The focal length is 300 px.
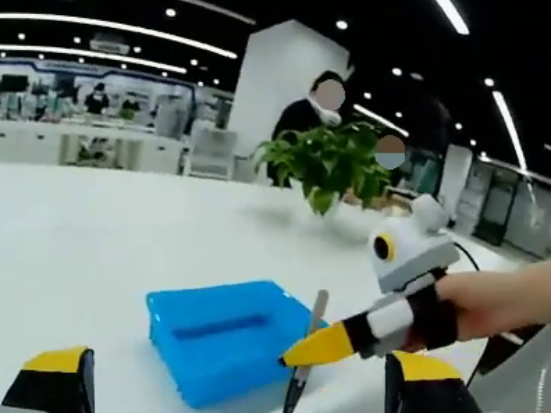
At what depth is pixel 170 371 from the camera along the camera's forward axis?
0.747ft

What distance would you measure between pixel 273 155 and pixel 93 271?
0.592 m

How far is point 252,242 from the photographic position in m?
0.642

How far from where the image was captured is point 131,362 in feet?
0.755

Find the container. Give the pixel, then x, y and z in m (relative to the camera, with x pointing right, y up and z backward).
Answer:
(220, 337), at (-0.060, -0.149, -0.306)

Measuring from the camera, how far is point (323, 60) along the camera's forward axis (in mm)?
3268

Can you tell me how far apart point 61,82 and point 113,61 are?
1001 mm

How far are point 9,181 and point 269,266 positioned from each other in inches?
29.45

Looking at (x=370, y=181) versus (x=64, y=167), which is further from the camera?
(x=64, y=167)

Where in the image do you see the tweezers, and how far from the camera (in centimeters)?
(298, 378), 18.6 centimeters

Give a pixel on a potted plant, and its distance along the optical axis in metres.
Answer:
(331, 163), 0.719 metres

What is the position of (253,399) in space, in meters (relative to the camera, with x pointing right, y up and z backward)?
(-0.016, -0.181, -0.232)

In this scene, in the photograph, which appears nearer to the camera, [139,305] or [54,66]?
[139,305]

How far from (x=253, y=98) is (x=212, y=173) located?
1175 mm

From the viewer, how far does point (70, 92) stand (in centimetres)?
384.3

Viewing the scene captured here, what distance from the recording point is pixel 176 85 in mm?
4627

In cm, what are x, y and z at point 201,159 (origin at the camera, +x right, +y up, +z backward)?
(-75.0, 48.3, -289.3)

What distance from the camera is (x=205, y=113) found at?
16.160ft

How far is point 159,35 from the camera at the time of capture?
4.045 m
